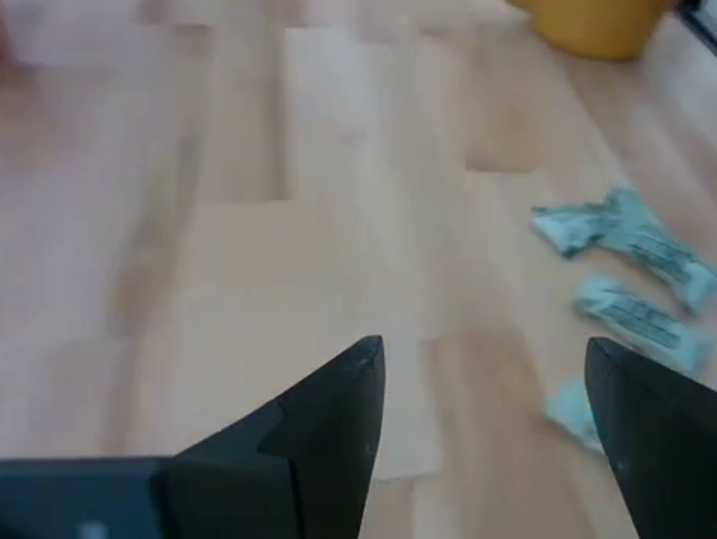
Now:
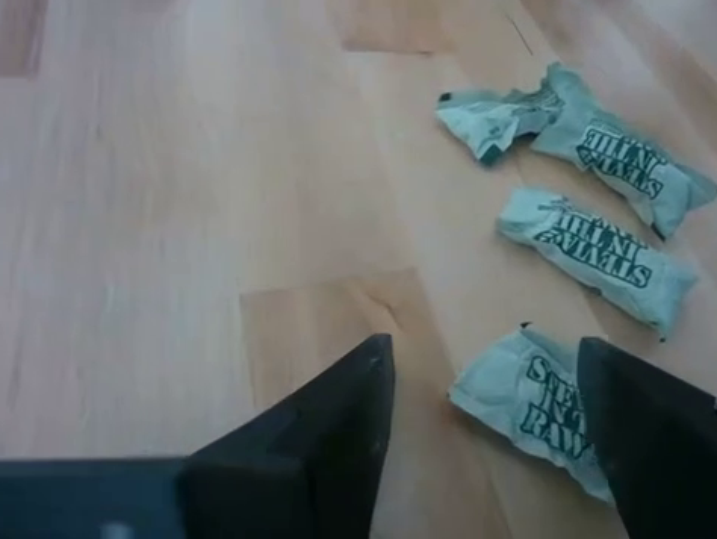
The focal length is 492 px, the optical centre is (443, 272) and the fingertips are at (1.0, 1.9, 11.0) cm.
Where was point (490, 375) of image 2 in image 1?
[570, 398]
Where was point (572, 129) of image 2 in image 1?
[628, 232]
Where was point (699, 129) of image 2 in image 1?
out of view
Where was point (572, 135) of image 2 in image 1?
[628, 237]
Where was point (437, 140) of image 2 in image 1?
[533, 239]
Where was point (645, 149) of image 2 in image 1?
[678, 250]
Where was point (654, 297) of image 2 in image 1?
[681, 355]
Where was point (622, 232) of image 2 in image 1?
[660, 310]
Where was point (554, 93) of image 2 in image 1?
[617, 206]
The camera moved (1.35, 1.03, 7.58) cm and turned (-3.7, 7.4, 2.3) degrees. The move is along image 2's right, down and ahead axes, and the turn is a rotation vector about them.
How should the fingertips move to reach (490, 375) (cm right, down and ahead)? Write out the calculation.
In image 1: (570, 398)
Lens distortion: small
Without the rotation = (570, 398) rotated by (3.7, -7.4, -2.3) degrees = (507, 358)
Disparity in x = 507 - 490 = 17 px
Pixels from centre = 507 - 443 = 64 px
Depth = (focal length * move right - pixels from centre * move ahead) / disparity = (492 * 1.35 - 64 * 7.58) / 17 = (664.2 - 485.12) / 17 = 179.08 / 17 = 10.5 cm
Right of the camera = (x - centre x) * depth / focal length = (490 - 443) * 10.5 / 492 = 1.0 cm
Down from the camera = (y - centre y) * depth / focal length = (375 - 272) * 10.5 / 492 = 2.2 cm
From the fingertips = (right, down, depth) - fingertips = (1.0, 2.2, 10.5) - (1.0, 1.9, 11.0) = (0.0, 0.3, -0.5) cm
Would closing now pinch that exact spot? yes
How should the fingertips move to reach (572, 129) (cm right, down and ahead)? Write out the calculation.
In image 1: (628, 232)
Lens distortion: small
Without the rotation = (628, 232) rotated by (3.7, -7.4, -2.3) degrees = (557, 196)
Disparity in y = 196 - 129 = 67 px
Pixels from centre = 196 - 272 = -76 px
Depth = (focal length * move down - pixels from centre * move ahead) / disparity = (492 * 1.03 - (-76) * 7.58) / 67 = (506.76 - (-576.08)) / 67 = 1082.84 / 67 = 16.2 cm
Right of the camera = (x - centre x) * depth / focal length = (572 - 443) * 16.2 / 492 = 4.2 cm
Down from the camera = (y - centre y) * depth / focal length = (129 - 272) * 16.2 / 492 = -4.7 cm
From the fingertips = (right, down, depth) - fingertips = (4.2, -4.7, 16.2) - (1.0, 1.9, 11.0) = (3.2, -6.6, 5.2) cm
Would closing now pinch that exact spot? no
